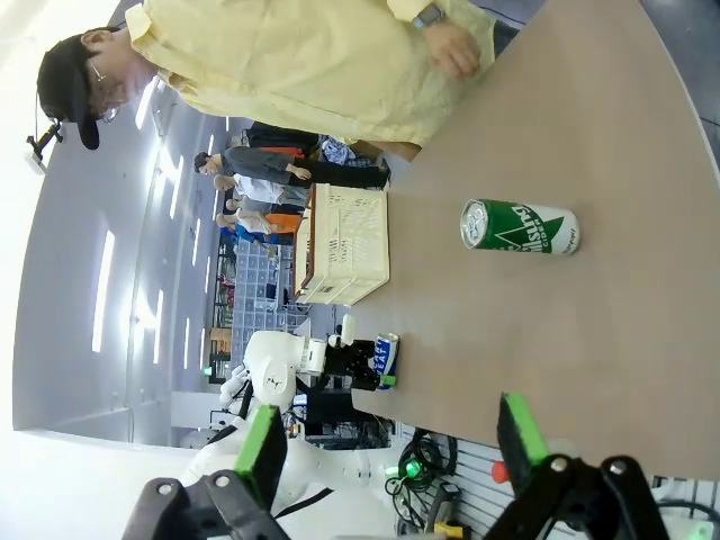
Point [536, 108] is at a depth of 53 centimetres.
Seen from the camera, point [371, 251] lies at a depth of 105 centimetres.
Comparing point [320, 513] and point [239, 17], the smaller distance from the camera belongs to point [239, 17].
